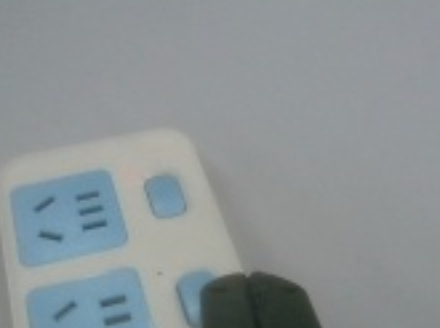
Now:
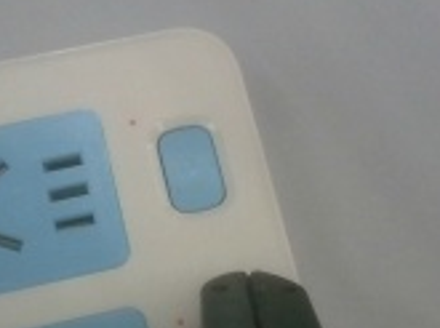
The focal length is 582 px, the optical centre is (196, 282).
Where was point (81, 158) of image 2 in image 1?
[98, 193]
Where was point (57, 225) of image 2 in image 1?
[84, 227]
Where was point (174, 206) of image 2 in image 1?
[155, 214]
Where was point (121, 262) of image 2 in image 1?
[122, 244]
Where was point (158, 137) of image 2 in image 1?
[145, 181]
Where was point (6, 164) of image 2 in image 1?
[53, 198]
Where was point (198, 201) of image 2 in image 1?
[169, 211]
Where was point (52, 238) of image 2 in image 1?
[80, 234]
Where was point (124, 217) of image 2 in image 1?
[124, 221]
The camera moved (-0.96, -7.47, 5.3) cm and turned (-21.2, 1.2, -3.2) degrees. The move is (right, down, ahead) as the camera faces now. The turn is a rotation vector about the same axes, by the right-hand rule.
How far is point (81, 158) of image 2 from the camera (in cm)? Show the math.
Same point in image 1: (98, 193)
Lens distortion: small
With the camera's turn undone = (98, 193) rotated by (21.2, -1.2, 3.2) degrees = (83, -60)
Shift in y = -60 − 158 = -218 px
Pixels from centre = -60 − 282 = -342 px
Depth = (focal length × move down − pixels from centre × move ahead) / shift = (582 × (-7.47) − (-342) × 5.3) / (-218) = (-4347.54 − (-1812.6)) / (-218) = -2534.94 / (-218) = 11.6 cm
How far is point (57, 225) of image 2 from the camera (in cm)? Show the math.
Same point in image 1: (84, 227)
Lens distortion: small
With the camera's turn undone = (84, 227) rotated by (21.2, -1.2, 3.2) degrees = (68, -18)
Shift in y = -18 − 225 = -243 px
Pixels from centre = -18 − 282 = -300 px
Depth = (focal length × move down − pixels from centre × move ahead) / shift = (582 × (-7.47) − (-300) × 5.3) / (-243) = (-4347.54 − (-1590)) / (-243) = -2757.54 / (-243) = 11.3 cm
